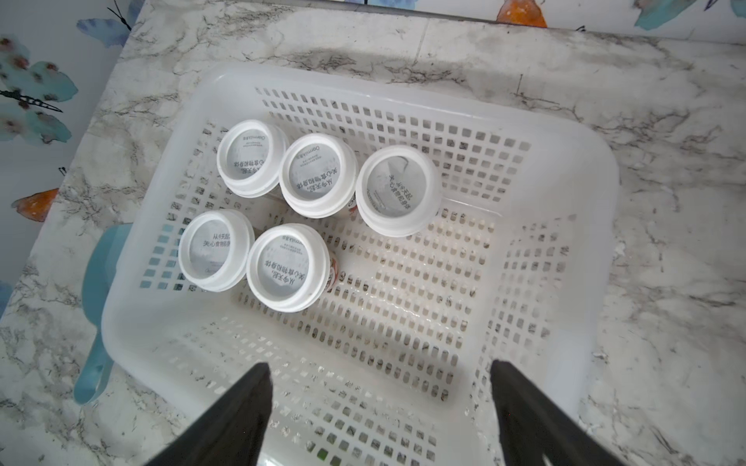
- Would a 10 cm slot accommodate the yogurt cup located at (397, 190) widthwise? True or false?
- true
- From this vantage point, how far off is the yogurt cup located at (397, 190)?
- 20.7 cm
- Guess how far the basket located at (449, 298) is from the lens.
- 26.2 cm
